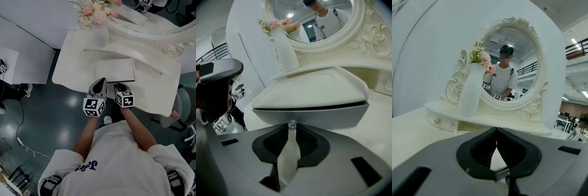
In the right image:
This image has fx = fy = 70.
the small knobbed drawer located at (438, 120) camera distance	26.1 cm
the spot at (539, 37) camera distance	36.1 cm
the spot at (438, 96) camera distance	37.2 cm
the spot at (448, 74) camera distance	36.0 cm
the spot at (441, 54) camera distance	33.8 cm
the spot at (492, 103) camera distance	39.2 cm
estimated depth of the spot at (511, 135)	7.9 cm
